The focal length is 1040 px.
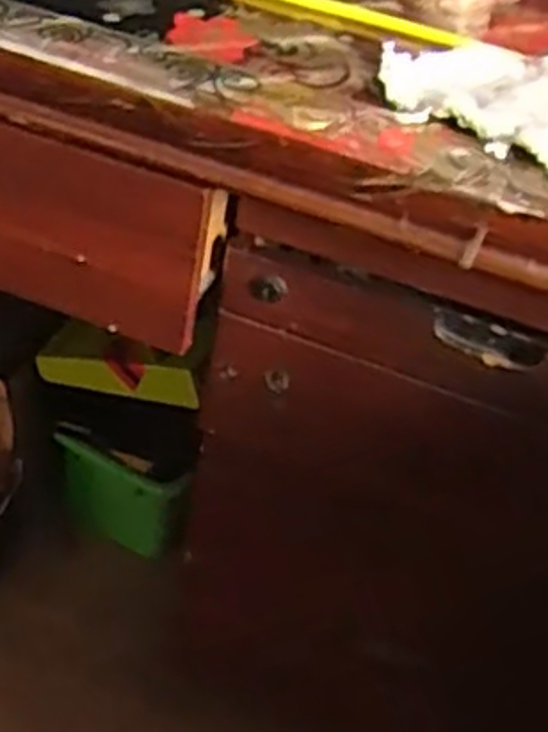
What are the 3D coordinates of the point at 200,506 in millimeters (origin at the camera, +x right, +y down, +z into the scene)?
(-63, 119, 878)

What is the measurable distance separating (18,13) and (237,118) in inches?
6.55

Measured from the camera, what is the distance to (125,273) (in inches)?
26.88

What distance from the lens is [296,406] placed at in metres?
0.76

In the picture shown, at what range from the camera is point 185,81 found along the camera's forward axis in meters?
0.60

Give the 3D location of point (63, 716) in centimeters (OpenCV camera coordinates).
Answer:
(-22.3, 37.0, 108.4)

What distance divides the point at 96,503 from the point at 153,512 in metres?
0.07

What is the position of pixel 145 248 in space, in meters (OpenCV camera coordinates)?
(-0.084, -0.076, 0.664)

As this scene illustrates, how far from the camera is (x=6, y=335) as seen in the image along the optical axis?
3.772ft

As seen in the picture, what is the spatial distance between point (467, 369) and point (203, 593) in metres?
0.38

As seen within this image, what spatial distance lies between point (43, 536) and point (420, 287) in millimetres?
712

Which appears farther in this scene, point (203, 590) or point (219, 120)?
point (203, 590)

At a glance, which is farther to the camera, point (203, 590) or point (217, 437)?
point (203, 590)

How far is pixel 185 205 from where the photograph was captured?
2.074ft

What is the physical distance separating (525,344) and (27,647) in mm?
695

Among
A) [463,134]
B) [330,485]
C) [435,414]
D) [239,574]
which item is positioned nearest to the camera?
[463,134]

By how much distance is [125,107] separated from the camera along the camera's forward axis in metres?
0.61

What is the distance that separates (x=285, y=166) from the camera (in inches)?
23.64

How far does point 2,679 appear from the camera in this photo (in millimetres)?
1097

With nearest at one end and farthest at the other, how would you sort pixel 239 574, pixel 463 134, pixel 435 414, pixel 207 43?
pixel 463 134 → pixel 207 43 → pixel 435 414 → pixel 239 574

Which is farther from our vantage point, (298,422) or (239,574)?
(239,574)

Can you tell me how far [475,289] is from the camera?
0.68 metres

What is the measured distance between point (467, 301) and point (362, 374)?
89 millimetres
